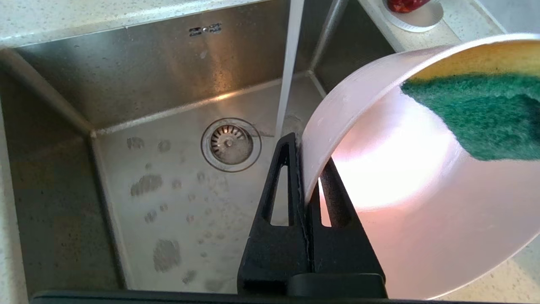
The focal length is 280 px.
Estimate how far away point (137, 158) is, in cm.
49.5
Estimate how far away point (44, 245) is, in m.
0.27
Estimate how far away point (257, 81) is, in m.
0.56
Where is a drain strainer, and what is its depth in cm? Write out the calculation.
Pixel: (231, 139)
Edge pixels: (201, 145), (260, 145)
Span in pixels = 260 − 201 = 59 px
Physical span ≈ 11.3 cm
Distance = focal length × physical span / span in pixels = 280 × 11.3 / 59 = 53.6 cm
